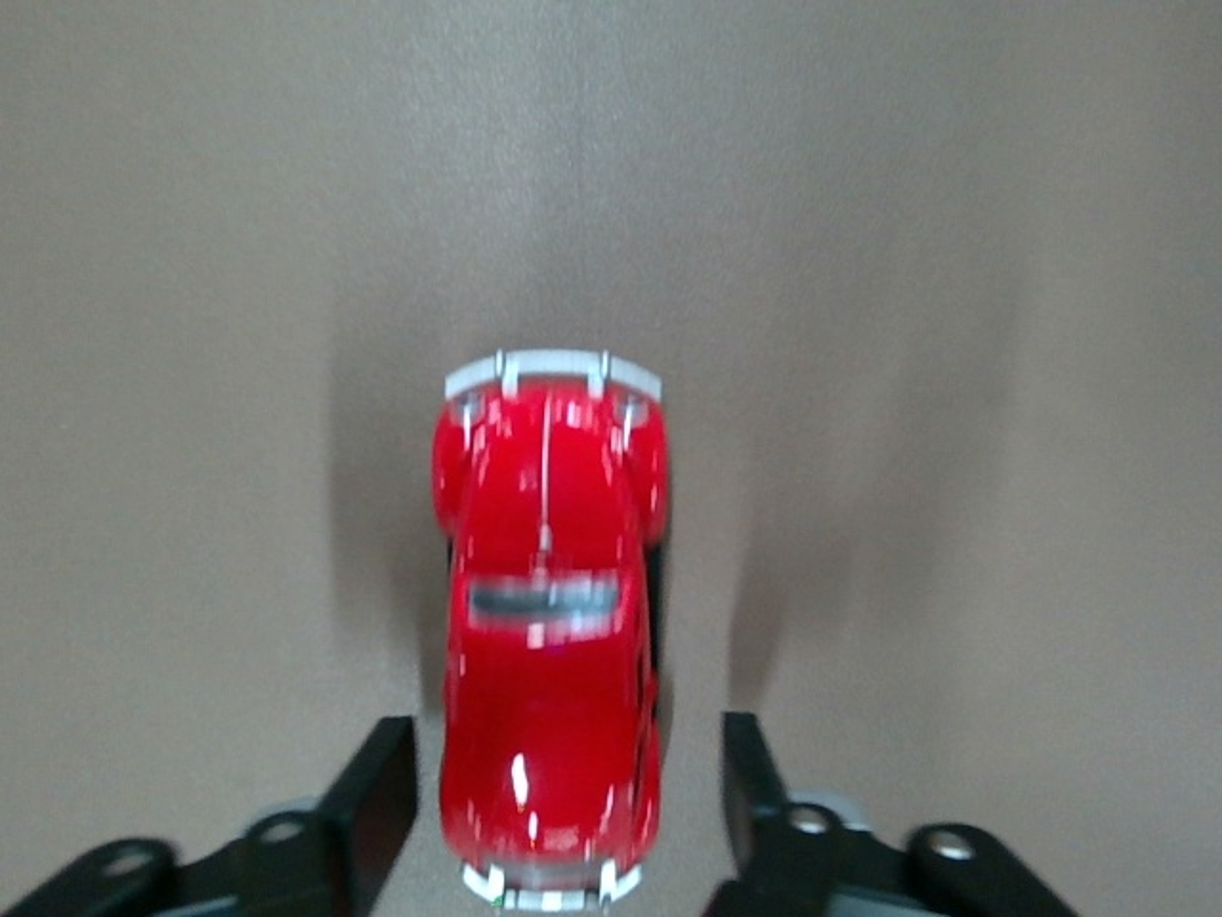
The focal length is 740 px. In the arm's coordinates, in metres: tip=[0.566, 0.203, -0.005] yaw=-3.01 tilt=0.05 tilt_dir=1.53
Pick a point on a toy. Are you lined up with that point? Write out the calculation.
Toy: at (548, 444)
Spot straight below the gripper: (570, 746)
Offset right in the picture ≈ 0.000 m
Offset up in the picture ≈ 0.071 m
Picture right, in the arm's axes = (cos(yaw), sin(yaw)) = (cos(-3.01), sin(-3.01)) = (-0.991, -0.131)
Picture up, in the arm's axes = (-sin(yaw), cos(yaw)) = (0.131, -0.991)
Move = offset right * picture right + offset up * picture up = 0.000 * (-0.991, -0.131) + 0.071 * (0.131, -0.991) = (0.009, -0.070) m
Goal = tip + move = (0.566, 0.203) + (0.009, -0.070) = (0.575, 0.133) m
Length of the move = sqrt(0.009^2 + (-0.070)^2) = 0.071 m
Lined up (within 0.02 m)? 0.071 >= 0.02, so no
